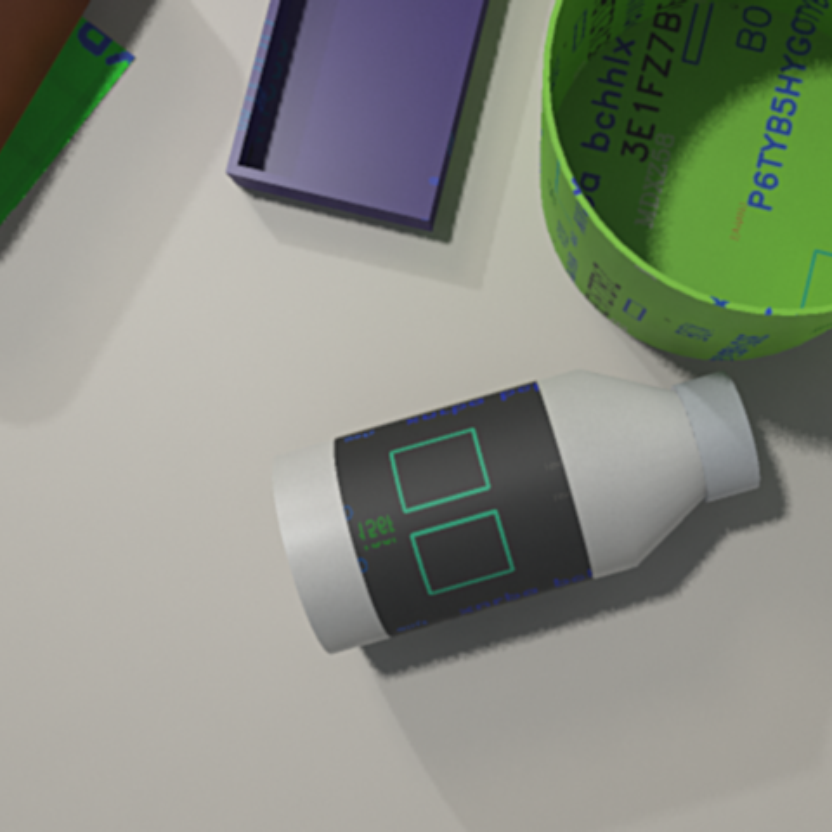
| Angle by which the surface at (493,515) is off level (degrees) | 9 deg |
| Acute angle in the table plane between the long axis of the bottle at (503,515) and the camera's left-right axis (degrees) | 16 deg |
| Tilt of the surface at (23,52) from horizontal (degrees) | 90 deg |
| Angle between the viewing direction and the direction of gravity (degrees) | 6 deg |
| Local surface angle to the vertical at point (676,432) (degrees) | 59 deg |
